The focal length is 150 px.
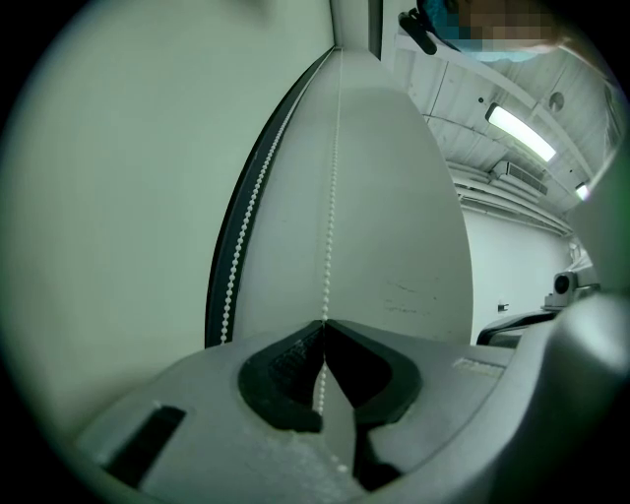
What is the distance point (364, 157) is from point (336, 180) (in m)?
0.050

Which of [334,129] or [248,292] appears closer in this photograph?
[248,292]

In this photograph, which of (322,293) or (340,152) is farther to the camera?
(340,152)

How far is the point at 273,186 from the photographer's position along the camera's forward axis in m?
0.166

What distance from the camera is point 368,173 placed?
15.1cm

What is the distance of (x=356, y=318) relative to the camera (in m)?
0.115

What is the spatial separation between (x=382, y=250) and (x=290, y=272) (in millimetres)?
85

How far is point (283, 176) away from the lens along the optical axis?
168 millimetres

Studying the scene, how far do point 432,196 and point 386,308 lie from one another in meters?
0.127

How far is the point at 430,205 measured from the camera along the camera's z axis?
129mm

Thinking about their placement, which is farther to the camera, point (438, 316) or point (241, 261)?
point (241, 261)

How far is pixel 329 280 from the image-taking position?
0.128 metres

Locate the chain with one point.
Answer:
(333, 198)

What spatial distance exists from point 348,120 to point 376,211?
6.73 inches

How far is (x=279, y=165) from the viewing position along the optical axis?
17.5cm

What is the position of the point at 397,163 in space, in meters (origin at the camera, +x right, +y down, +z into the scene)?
(0.094, -0.104, 0.149)

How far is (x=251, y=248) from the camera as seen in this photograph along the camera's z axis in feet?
0.485

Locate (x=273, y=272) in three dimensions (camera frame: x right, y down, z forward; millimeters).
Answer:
(-42, 20, 137)
